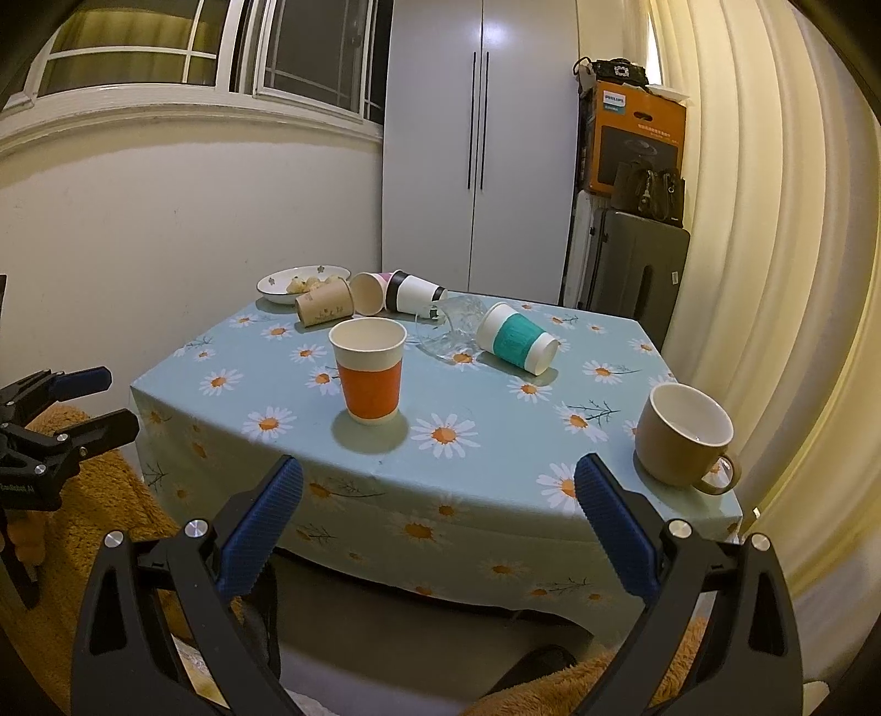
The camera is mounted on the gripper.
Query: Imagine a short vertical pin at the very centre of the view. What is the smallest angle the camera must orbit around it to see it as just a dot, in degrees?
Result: 60
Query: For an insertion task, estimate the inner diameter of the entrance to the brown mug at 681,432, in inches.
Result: 4
